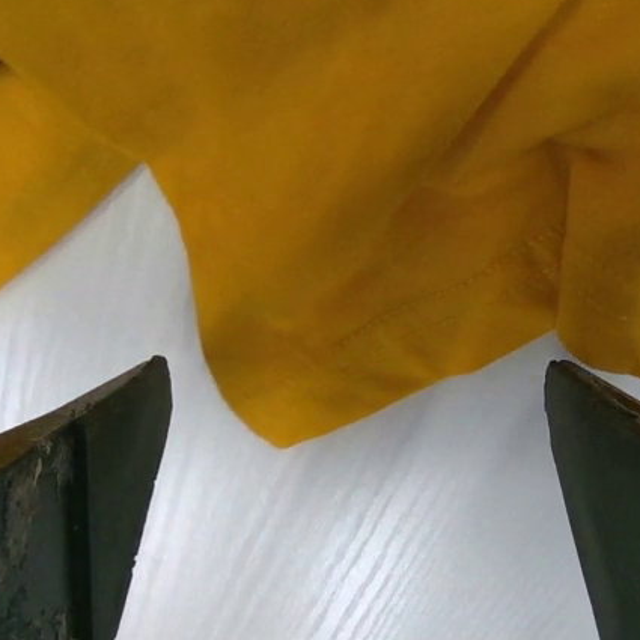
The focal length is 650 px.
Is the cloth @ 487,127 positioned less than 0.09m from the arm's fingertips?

Yes

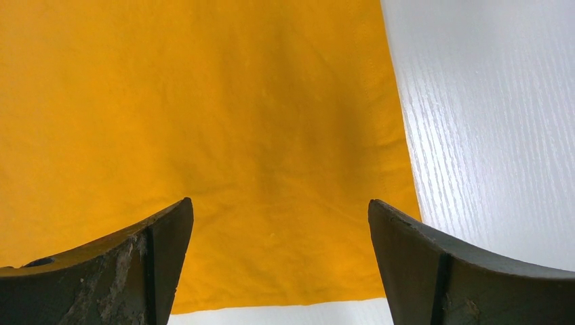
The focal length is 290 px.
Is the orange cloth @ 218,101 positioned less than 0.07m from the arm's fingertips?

No

